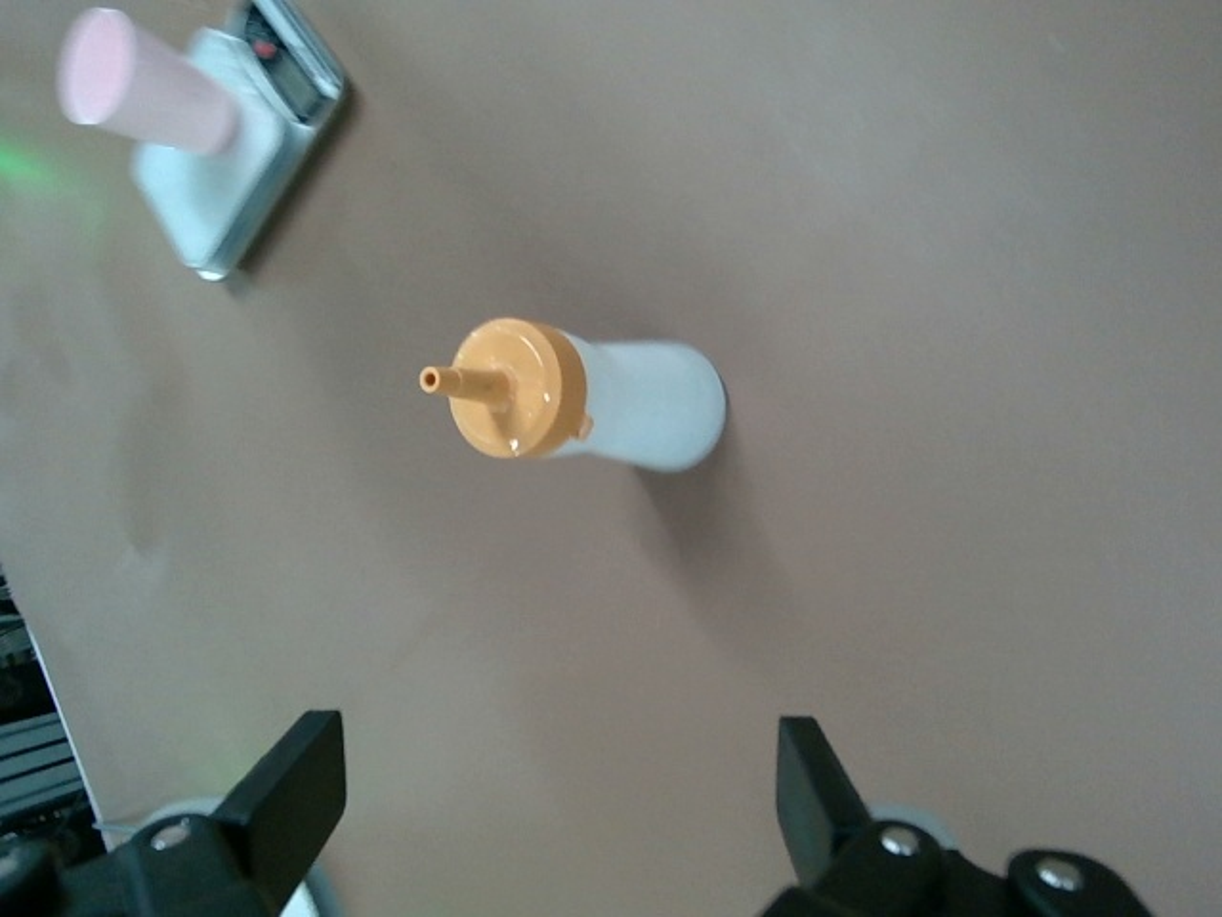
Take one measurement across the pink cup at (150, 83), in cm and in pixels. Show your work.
Actual size ≈ 6.8 cm
Edge pixels: (135, 139), (162, 41)
Size in pixels = √((162 − 135)² + (139 − 41)²) = 102 px
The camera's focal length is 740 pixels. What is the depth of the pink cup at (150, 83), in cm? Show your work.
Depth = focal length × actual size / size in pixels = 740 × 6.8 / 102 = 49.3 cm
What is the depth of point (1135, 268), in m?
0.314
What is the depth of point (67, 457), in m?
0.752
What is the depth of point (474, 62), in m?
0.495
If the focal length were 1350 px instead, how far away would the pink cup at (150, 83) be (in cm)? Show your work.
Depth = focal length × actual size / size in pixels = 1350 × 6.8 / 102 = 90.0 cm
